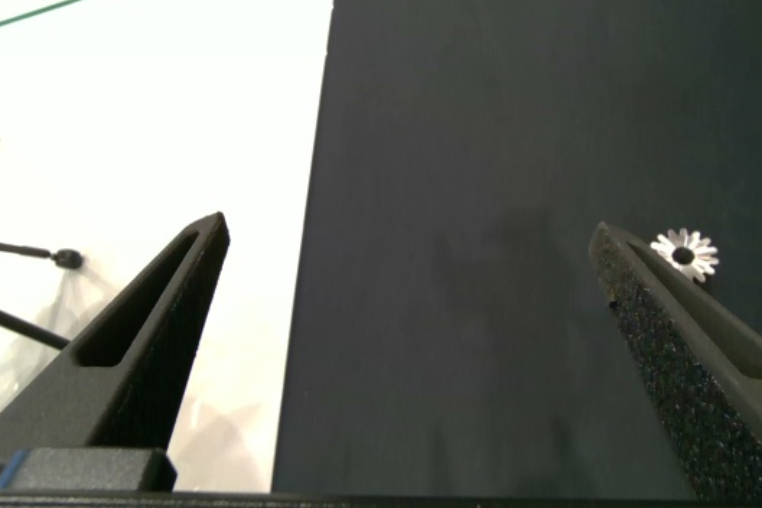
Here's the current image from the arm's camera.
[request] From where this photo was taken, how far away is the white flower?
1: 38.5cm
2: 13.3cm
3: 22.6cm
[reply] 1: 38.5cm
